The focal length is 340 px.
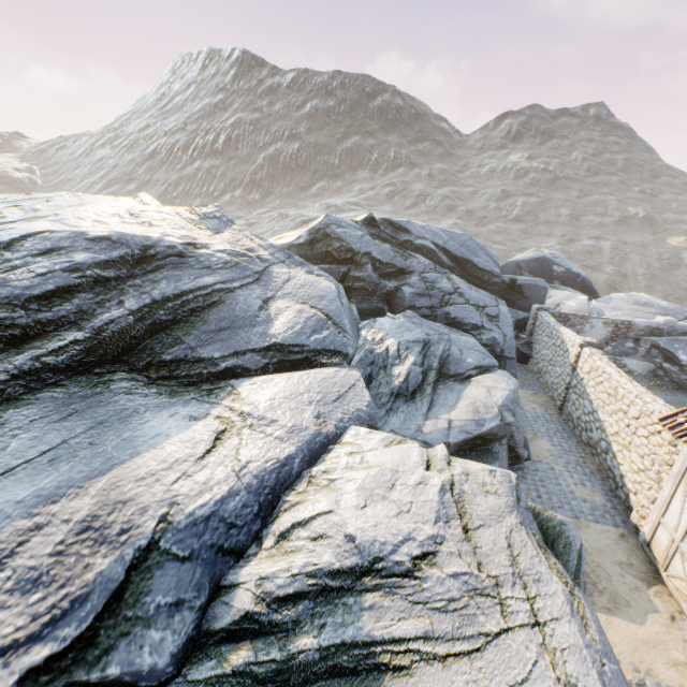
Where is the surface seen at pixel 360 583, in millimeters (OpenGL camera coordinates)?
(210, -3028, -4336)

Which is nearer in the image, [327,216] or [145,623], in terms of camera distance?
[145,623]

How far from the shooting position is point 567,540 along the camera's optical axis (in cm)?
541

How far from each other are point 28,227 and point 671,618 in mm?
17372

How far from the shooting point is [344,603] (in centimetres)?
421

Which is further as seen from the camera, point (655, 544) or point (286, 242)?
point (286, 242)

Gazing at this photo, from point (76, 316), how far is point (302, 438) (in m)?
6.02

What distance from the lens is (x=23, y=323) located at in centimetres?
712

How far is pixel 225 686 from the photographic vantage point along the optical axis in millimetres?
3854

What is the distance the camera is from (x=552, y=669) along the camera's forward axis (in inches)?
138

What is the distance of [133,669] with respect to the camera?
3594 mm

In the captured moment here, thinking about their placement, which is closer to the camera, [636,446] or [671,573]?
[671,573]

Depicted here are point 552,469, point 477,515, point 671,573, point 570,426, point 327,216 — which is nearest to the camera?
point 477,515

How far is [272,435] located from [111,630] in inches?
132

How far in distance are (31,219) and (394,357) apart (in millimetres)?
11705

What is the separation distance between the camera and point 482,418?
10000 millimetres

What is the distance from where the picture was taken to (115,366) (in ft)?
25.8

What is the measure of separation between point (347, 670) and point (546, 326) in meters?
17.8

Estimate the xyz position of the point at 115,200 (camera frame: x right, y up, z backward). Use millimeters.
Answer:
(-8124, 5104, -12234)

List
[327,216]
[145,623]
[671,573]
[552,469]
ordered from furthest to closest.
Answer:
[327,216] > [552,469] > [671,573] > [145,623]

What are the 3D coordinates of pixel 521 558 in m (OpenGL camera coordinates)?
(2.27, -2.75, -4.39)

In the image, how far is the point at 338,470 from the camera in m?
6.00

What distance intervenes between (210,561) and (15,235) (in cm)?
951
